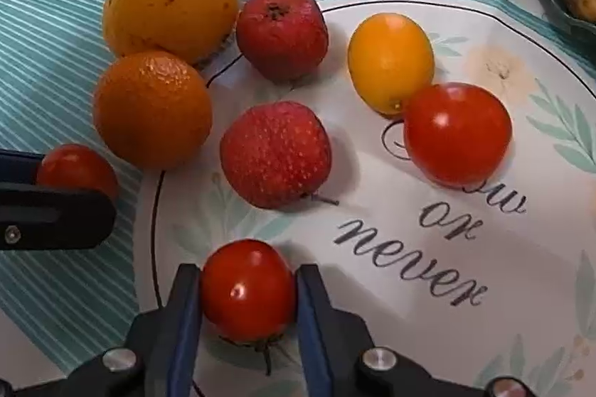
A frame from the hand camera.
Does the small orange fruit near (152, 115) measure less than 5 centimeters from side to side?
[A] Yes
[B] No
[A] Yes
